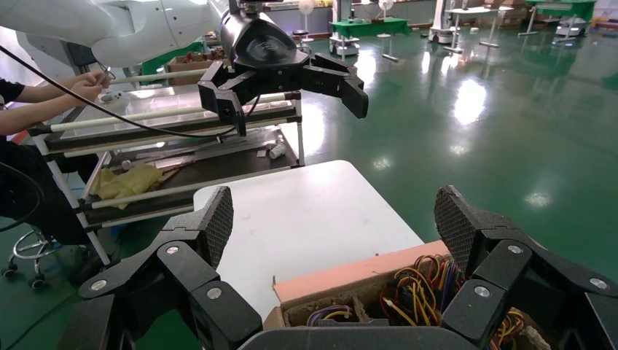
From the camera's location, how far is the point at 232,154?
6.797ft

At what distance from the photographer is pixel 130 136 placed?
155.5cm

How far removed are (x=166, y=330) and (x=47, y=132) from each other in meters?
1.074

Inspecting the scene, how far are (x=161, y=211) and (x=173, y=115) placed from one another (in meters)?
0.573

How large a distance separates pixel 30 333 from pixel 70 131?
0.990 m

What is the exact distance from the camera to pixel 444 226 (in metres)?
0.139

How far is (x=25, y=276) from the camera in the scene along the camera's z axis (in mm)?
1802

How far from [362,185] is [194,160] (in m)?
1.363

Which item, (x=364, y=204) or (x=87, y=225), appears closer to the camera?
(x=364, y=204)

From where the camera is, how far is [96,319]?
0.076 meters

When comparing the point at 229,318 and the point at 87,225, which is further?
the point at 87,225

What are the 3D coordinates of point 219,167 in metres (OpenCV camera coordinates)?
(-0.565, -0.069, 1.962)

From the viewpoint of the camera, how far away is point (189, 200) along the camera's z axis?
1866 mm

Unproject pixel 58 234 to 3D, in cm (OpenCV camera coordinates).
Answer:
(-141.9, 31.4, 176.9)

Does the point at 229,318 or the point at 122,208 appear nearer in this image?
the point at 229,318

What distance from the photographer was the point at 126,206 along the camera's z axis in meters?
1.835

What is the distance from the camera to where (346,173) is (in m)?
1.107
